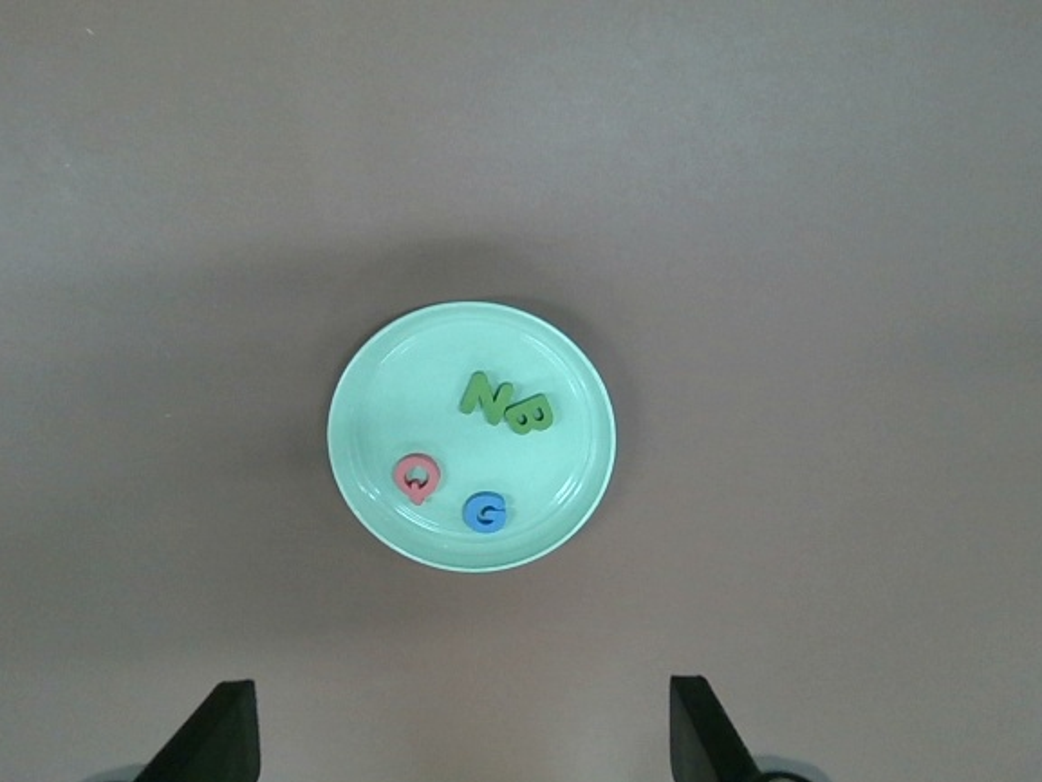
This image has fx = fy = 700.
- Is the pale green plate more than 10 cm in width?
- yes
